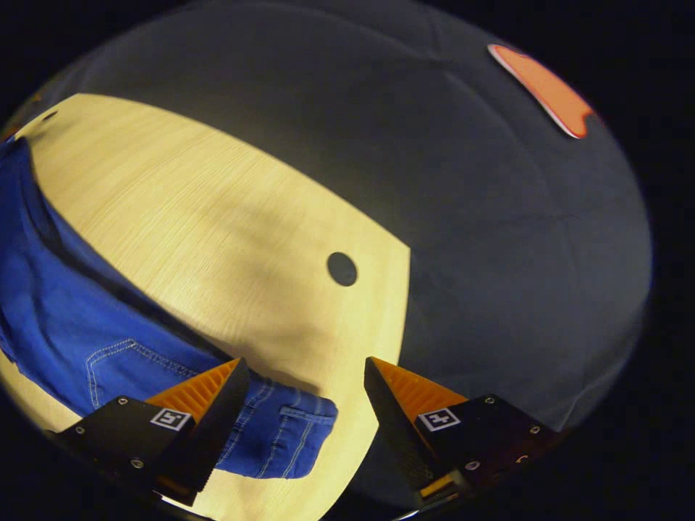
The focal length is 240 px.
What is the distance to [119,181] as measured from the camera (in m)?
0.17

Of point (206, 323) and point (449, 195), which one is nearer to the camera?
point (206, 323)

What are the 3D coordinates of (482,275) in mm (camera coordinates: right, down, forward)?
(266, 30, 397)

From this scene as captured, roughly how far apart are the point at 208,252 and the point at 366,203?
1.025ft

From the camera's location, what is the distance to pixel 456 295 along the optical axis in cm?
42.6

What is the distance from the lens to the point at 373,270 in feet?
1.30

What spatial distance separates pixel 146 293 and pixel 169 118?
1.311 feet

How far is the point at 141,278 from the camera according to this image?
16.4 cm

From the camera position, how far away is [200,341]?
182 mm

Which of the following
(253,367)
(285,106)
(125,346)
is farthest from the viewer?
(285,106)

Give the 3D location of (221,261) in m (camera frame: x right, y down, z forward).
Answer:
(-0.140, 0.001, 0.233)

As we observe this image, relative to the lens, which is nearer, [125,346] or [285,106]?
[125,346]

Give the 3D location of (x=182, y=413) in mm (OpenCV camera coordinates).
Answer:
(-64, 73, 56)

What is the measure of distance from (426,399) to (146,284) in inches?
10.14

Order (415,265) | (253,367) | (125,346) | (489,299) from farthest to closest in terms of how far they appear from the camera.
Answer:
(415,265) > (489,299) > (253,367) > (125,346)

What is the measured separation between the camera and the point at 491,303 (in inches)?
14.31

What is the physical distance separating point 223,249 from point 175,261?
2.37 inches

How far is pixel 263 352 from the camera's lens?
0.725 feet

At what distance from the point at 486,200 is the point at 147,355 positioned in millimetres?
531

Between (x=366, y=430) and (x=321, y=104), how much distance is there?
1.760 feet

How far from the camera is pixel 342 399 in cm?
25.0

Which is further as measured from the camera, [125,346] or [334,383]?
[334,383]

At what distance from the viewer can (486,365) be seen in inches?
14.22
